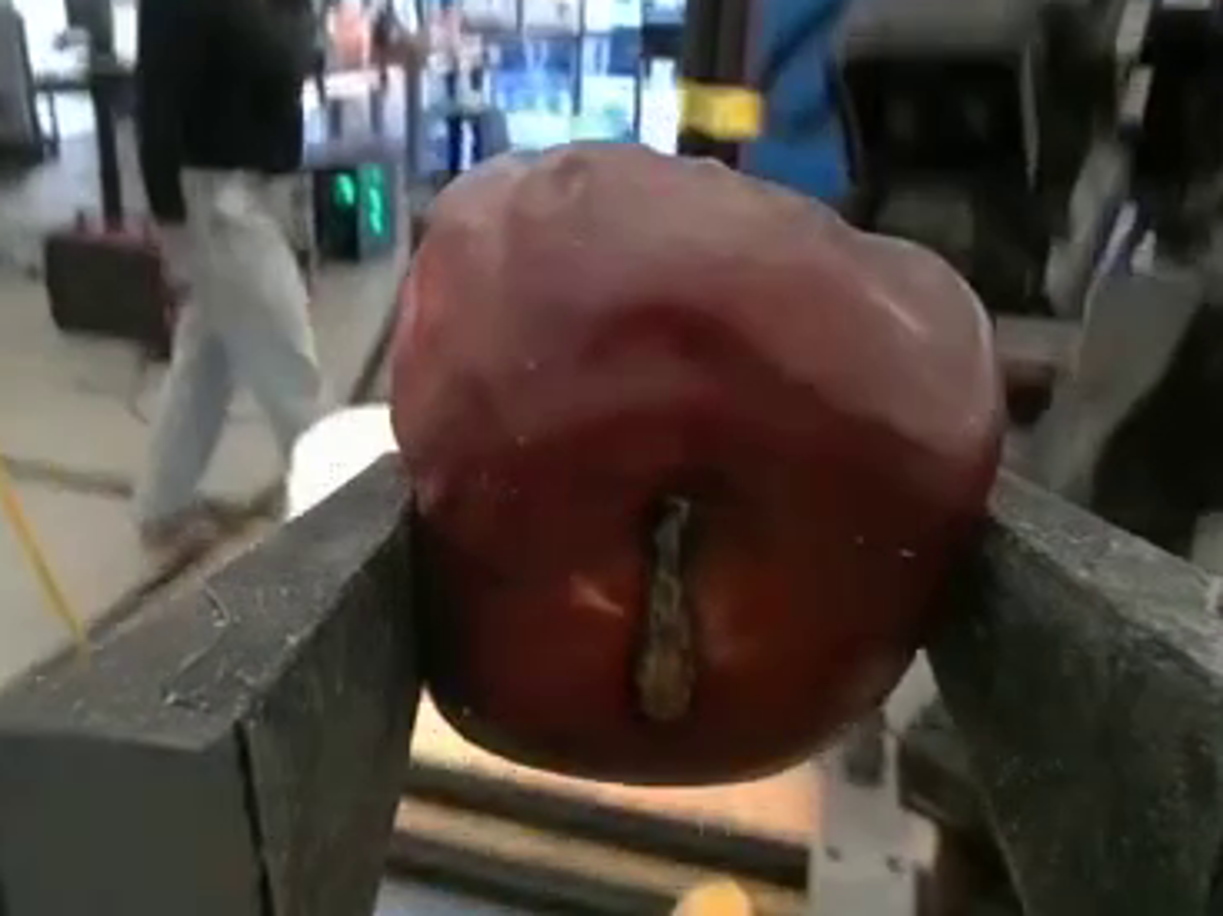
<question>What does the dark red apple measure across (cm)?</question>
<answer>approx. 5.3cm</answer>
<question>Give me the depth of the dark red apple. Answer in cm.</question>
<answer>approx. 8.5cm</answer>
